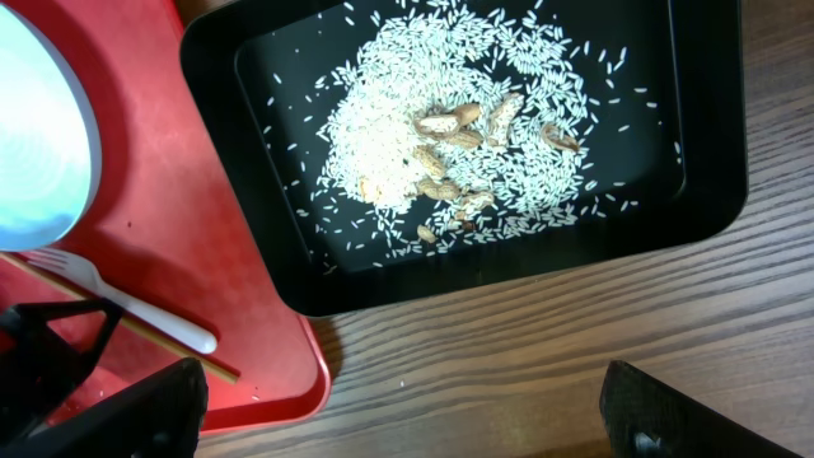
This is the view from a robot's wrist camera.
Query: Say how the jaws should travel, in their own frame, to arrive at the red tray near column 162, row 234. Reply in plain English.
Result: In the end effector's own frame, reaching the red tray near column 162, row 234 takes a move of 18.2 cm left, 6.1 cm down and 20.5 cm forward.
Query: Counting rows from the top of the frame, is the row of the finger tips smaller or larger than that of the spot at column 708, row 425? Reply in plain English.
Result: The row number is smaller for the finger tips.
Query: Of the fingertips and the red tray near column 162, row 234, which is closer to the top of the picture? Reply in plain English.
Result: The red tray near column 162, row 234 is closer to the top edge than the fingertips.
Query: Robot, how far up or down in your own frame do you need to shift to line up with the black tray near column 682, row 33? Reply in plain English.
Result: Shift 7.5 cm up to line up.
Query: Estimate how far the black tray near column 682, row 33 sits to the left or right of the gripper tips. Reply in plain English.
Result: Probably 14.5 cm right.
